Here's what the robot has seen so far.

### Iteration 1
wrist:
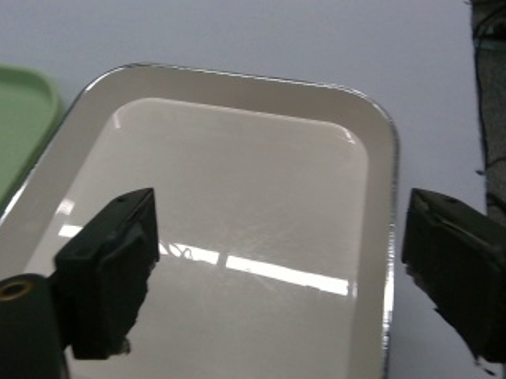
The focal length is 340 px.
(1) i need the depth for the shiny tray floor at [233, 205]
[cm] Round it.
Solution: 16
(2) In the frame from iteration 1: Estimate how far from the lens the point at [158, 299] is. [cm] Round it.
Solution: 14
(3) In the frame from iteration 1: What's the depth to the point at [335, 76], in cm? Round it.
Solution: 19

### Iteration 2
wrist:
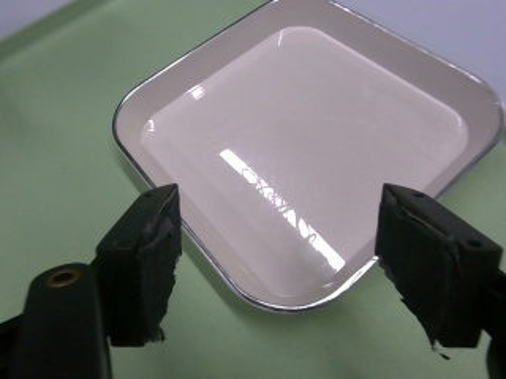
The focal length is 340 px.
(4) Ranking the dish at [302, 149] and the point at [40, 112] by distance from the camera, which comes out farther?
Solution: point at [40, 112]
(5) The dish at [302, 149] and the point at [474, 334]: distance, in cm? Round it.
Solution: 12
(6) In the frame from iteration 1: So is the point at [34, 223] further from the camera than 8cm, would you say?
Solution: yes
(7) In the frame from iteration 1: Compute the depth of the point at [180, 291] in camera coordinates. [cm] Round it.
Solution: 14
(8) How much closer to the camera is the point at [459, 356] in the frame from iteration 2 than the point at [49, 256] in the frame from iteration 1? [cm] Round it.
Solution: 2
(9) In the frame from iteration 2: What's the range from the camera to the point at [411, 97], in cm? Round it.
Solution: 18
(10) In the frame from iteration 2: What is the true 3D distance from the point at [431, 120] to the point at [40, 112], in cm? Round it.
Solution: 23
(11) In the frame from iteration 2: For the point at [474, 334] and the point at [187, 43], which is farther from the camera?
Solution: point at [187, 43]
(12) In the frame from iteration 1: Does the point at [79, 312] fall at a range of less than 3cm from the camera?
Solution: no
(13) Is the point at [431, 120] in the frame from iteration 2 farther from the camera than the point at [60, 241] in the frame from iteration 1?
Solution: yes
